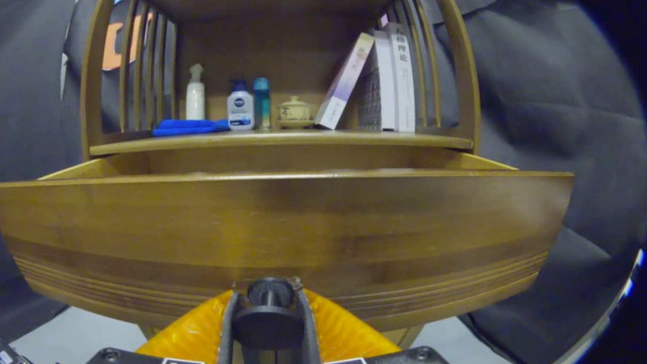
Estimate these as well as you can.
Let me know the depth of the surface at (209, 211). ~12.2 centimetres
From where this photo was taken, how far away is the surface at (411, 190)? ~13.8 centimetres
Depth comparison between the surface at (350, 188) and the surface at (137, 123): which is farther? the surface at (137, 123)
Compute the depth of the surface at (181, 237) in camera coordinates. ~12.2 centimetres
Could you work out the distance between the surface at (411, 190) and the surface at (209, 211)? ~10.8 centimetres
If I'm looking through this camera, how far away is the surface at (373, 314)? ~15.5 centimetres
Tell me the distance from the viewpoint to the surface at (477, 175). ~14.4 centimetres
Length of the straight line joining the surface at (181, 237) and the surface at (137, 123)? ~40.3 centimetres
